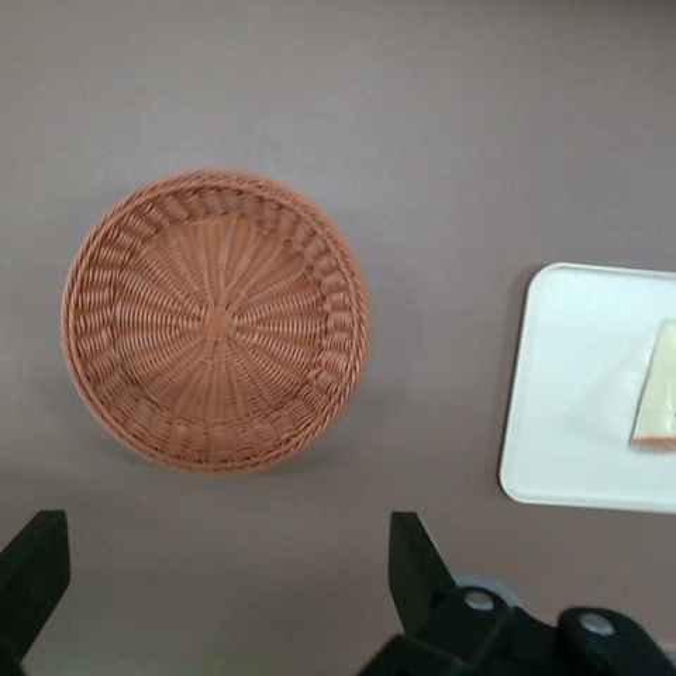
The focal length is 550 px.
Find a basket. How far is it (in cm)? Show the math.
Position in the image: (216, 309)
Opposite edges: (62, 321), (368, 321)
Span in the image = 368 - 62 = 306 px
Real span ~ 29.0 cm
Depth = focal length * real span / span in the image = 550 * 29.0 / 306 = 52.1 cm
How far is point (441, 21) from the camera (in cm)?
53.5
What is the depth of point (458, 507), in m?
0.610
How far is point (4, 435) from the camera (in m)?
0.580
